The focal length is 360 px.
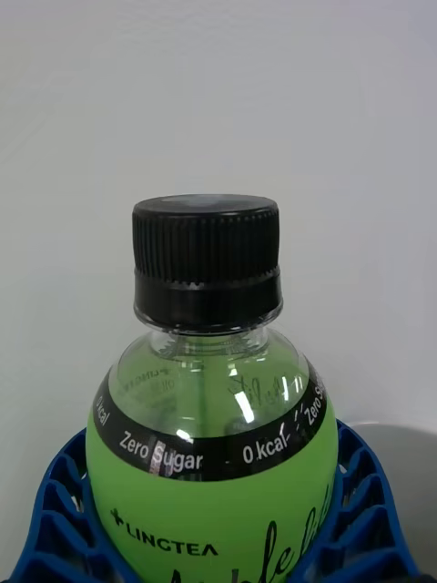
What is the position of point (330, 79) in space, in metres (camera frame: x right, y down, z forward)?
(0.092, -0.175, 0.290)

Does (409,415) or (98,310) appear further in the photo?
(409,415)

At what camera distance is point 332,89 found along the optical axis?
0.291m

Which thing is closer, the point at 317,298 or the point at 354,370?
the point at 317,298

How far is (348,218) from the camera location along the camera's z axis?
32.0 cm

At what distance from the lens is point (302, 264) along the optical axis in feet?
1.028

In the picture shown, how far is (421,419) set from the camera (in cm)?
44.2

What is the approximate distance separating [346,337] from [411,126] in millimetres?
205

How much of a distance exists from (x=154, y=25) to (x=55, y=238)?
0.556 feet

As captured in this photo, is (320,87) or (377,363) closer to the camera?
(320,87)

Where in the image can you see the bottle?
(209, 455)

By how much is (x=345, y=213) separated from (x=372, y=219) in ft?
0.124

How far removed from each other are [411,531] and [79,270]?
42.4 cm

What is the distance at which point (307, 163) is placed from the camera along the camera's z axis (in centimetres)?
29.5

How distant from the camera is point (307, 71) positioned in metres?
0.286

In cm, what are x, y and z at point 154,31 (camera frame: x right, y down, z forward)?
(-4.5, -18.9, 25.6)

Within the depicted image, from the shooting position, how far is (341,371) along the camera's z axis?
1.185 ft

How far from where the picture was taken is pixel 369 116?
0.308m
